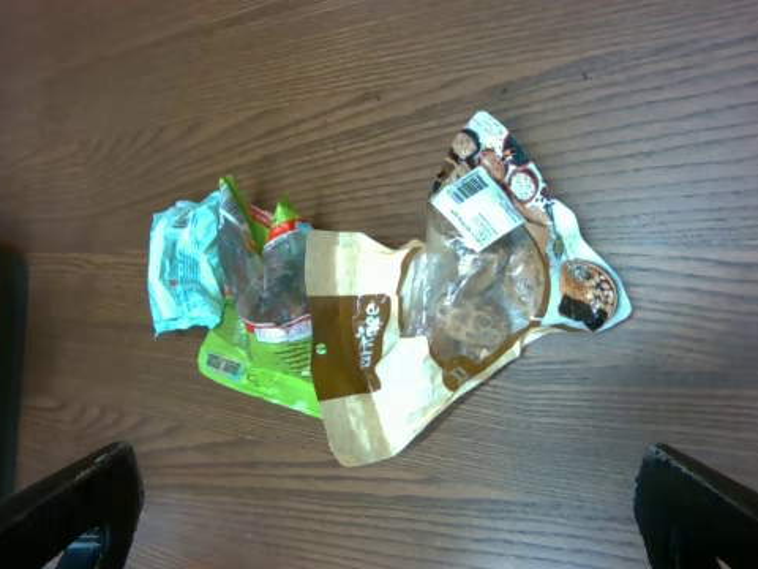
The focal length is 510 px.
Tell me whether the white printed label at (472, 203) sits left of the fingers.
[a] No
[b] Yes
Answer:
a
Please estimate how far the candy bag at (430, 310) lies ahead of the gripper tips along its pointing axis.
[a] 22.0 cm
[b] 12.7 cm
Answer:
a
Say how far the tool tip is from the green snack bag at (255, 354).
[a] 31.4 cm
[b] 6.8 cm
[c] 67.5 cm
[d] 14.6 cm
Answer:
a
The white printed label at (472, 203) — depth?
[a] 65.3 cm
[b] 15.1 cm
[c] 135.7 cm
[d] 31.4 cm
Answer:
d
Sideways move to line up with the candy bag at (430, 310), please.
[a] right by 2.7 cm
[b] left by 2.7 cm
Answer:
a
